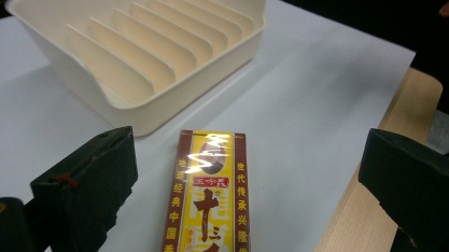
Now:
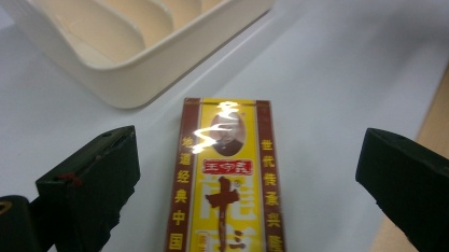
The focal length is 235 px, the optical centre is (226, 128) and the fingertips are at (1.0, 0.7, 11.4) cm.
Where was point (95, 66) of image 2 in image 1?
[118, 106]
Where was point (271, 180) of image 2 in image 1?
[242, 192]
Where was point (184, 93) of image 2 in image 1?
[181, 125]
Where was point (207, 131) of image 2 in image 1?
[197, 156]
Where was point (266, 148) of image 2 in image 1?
[240, 168]
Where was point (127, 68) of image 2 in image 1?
[141, 108]
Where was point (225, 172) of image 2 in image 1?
[209, 185]
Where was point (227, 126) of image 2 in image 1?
[212, 152]
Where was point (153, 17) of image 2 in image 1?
[161, 71]
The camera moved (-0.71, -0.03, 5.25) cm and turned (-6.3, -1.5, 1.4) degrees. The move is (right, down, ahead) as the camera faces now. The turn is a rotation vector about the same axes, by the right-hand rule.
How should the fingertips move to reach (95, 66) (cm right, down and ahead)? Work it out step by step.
Match in image 1: (118, 106)
Lens distortion: small
Corrected for the turn = (118, 106) rotated by (6.3, 1.5, -1.4) degrees = (123, 83)
Parallax in x = 123 - 95 = 28 px
Pixels from centre = 123 - 226 = -103 px
Depth = (focal length * move right - pixels from centre * move ahead) / parallax = (235 * (-0.71) - (-103) * 5.25) / 28 = (-166.85 - (-540.75)) / 28 = 373.9 / 28 = 13.4 cm
Right of the camera = (x - centre x) * depth / focal length = (95 - 226) * 13.4 / 235 = -7.5 cm
Down from the camera = (y - centre y) * depth / focal length = (66 - 128) * 13.4 / 235 = -3.5 cm
From the fingertips = (right, down, depth) - fingertips = (-7.5, -3.5, 13.4) - (1.0, 0.7, 11.4) = (-8.5, -4.2, 2.0) cm
Would closing now pinch that exact spot? no
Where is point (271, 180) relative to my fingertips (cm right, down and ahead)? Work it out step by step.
Match in image 1: (242, 192)
Lens distortion: small
Corrected for the turn = (242, 192) rotated by (6.3, 1.5, -1.4) degrees = (249, 165)
Parallax in x = 249 - 271 = -22 px
Pixels from centre = 249 - 226 = 23 px
Depth = (focal length * move right - pixels from centre * move ahead) / parallax = (235 * (-0.71) - 23 * 5.25) / (-22) = (-166.85 - 120.75) / (-22) = -287.6 / (-22) = 13.1 cm
Right of the camera = (x - centre x) * depth / focal length = (271 - 226) * 13.1 / 235 = 2.5 cm
Down from the camera = (y - centre y) * depth / focal length = (180 - 128) * 13.1 / 235 = 2.9 cm
From the fingertips = (right, down, depth) - fingertips = (2.5, 2.9, 13.1) - (1.0, 0.7, 11.4) = (1.5, 2.2, 1.7) cm
Would closing now pinch that exact spot? no
